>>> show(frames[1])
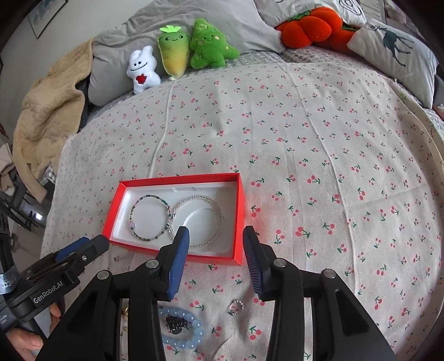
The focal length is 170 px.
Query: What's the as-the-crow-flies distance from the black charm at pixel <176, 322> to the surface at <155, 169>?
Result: 24.7 centimeters.
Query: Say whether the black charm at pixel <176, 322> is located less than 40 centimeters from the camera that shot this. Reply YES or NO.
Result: YES.
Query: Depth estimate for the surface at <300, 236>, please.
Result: 17.6 centimeters.
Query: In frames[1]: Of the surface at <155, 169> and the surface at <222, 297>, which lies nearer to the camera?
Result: The surface at <222, 297>.
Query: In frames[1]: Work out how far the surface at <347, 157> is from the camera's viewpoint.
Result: 20.3 centimeters.
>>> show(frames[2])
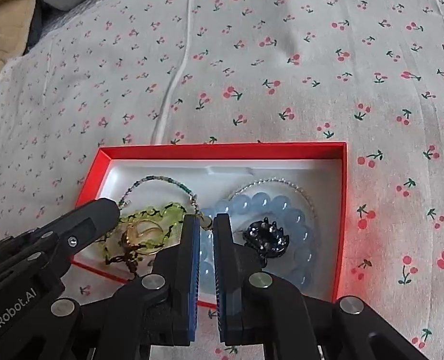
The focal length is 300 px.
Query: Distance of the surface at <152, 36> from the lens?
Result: 34.8 centimeters.
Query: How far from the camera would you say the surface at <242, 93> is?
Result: 24.7 centimeters.
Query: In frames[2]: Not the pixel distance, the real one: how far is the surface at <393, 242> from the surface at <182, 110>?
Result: 21.1 centimeters.
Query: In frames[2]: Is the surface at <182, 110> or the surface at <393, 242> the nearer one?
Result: The surface at <393, 242>.
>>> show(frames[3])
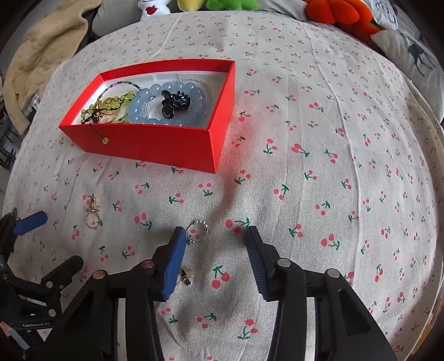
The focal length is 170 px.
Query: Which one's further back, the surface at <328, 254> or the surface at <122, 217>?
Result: The surface at <122, 217>.
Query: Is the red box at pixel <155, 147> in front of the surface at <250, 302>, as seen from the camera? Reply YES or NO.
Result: NO.
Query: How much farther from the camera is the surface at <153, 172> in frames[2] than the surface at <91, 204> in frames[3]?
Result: 6.5 centimeters.
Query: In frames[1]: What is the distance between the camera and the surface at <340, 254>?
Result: 14.7 centimeters.
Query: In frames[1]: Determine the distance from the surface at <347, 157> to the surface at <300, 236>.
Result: 14.9 centimeters.
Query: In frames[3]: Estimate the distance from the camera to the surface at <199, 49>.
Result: 21.5 centimeters.
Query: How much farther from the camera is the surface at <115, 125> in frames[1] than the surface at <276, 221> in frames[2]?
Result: 24.9 centimeters.
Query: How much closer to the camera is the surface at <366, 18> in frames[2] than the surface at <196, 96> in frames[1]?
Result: 11.1 centimeters.
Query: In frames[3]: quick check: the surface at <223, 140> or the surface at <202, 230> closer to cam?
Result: The surface at <202, 230>.
